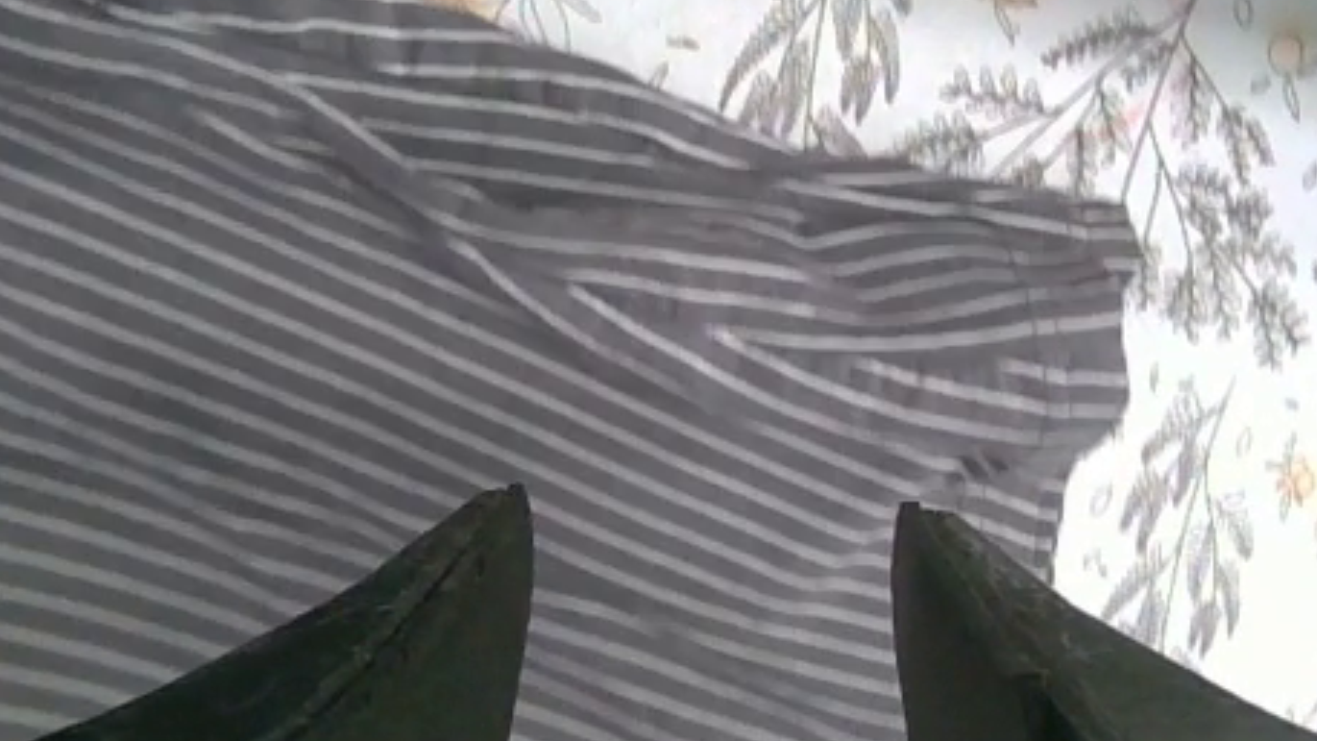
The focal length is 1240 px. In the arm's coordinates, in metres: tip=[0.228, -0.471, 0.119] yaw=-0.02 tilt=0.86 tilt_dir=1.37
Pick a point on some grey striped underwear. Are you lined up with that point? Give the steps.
Grey striped underwear: at (286, 266)
Spot straight below the gripper: (610, 460)
Offset right in the picture ≈ -0.062 m
Offset up in the picture ≈ 0.038 m
Picture right, in the arm's axes = (cos(yaw), sin(yaw)) = (cos(-0.02), sin(-0.02)) = (1.000, -0.020)
Picture up, in the arm's axes = (-sin(yaw), cos(yaw)) = (0.020, 1.000)
Move = offset right × picture right + offset up × picture up = -0.062 × (1.000, -0.020) + 0.038 × (0.020, 1.000) = (-0.061, 0.039) m
Goal = tip + move = (0.228, -0.471) + (-0.061, 0.039) = (0.167, -0.432) m
Length of the move = √((-0.061)² + 0.039²) = 0.072 m
Lined up (within 0.02 m)? 0.072 ≥ 0.02, so no
